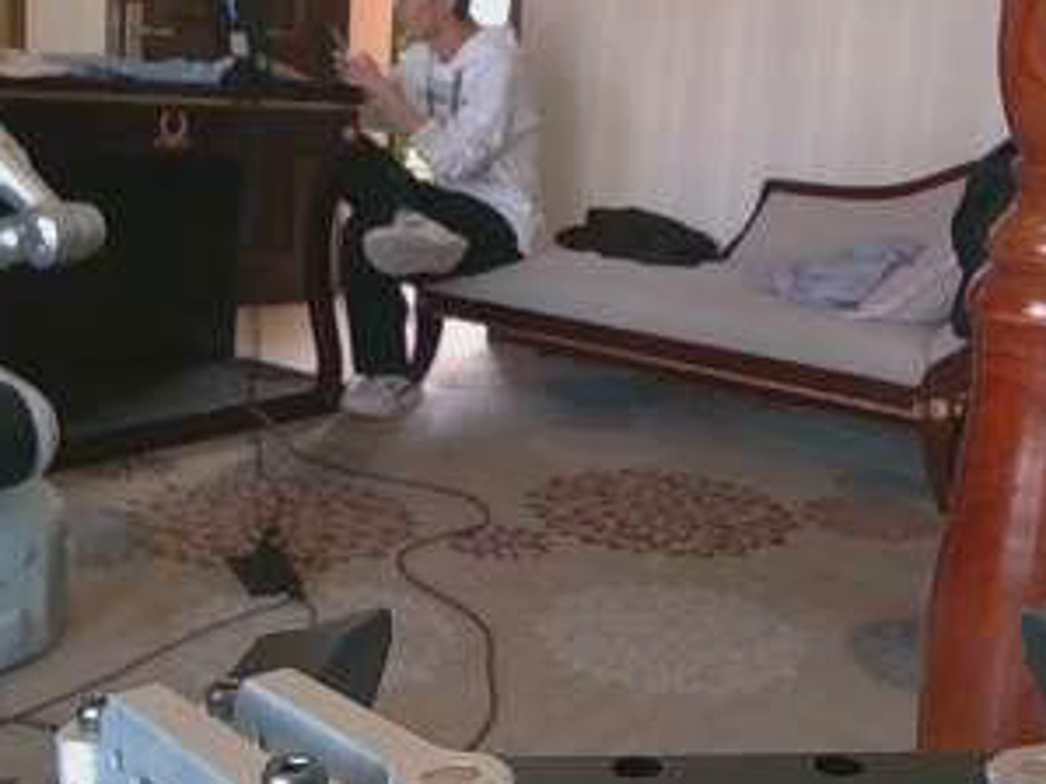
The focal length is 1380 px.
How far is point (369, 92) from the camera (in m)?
3.380
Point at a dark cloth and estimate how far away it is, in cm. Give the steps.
Location: (624, 232)
Endpoints: (577, 226), (716, 246)
Apparent span = sqrt((716 - 577)^2 + (246 - 226)^2) = 140 px
True span: about 42.3 cm
Distance from the camera = focal length * true span / apparent span = 1380 * 42.3 / 140 = 417.0 cm
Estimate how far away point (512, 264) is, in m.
3.695
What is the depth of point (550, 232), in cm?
449.6
